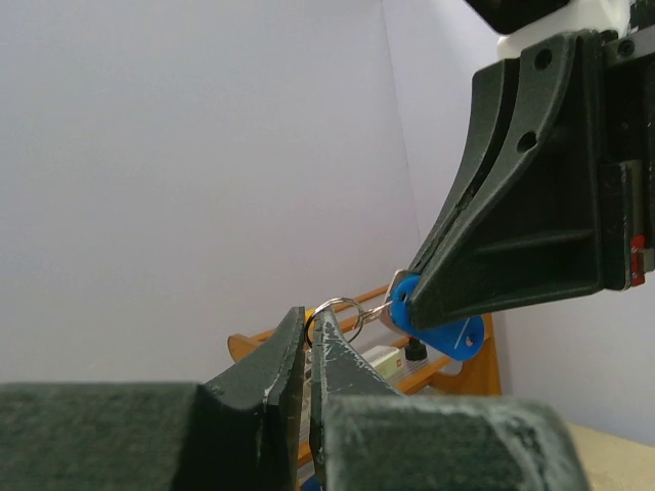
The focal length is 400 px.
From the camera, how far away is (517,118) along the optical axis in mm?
158

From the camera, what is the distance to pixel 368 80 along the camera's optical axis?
0.876 m

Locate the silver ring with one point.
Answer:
(349,301)

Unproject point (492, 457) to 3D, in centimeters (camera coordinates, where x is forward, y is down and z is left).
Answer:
(3.1, 1.6, -1.3)

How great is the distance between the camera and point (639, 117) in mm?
149

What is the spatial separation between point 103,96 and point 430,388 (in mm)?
855

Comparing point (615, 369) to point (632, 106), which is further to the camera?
point (615, 369)

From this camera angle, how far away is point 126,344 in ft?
1.870

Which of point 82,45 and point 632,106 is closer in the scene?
point 632,106

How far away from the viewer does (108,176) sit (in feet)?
1.836

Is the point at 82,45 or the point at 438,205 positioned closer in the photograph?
the point at 82,45

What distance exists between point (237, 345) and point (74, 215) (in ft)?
0.930

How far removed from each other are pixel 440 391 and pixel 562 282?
0.826m

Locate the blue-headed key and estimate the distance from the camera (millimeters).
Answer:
[439,327], 157 millimeters

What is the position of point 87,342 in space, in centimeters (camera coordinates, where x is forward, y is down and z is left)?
(54.1, 12.8, 33.6)

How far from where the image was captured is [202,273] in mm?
641

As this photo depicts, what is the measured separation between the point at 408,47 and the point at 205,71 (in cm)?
47.2

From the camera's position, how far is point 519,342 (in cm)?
80.7

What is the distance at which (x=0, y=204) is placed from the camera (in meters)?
0.488
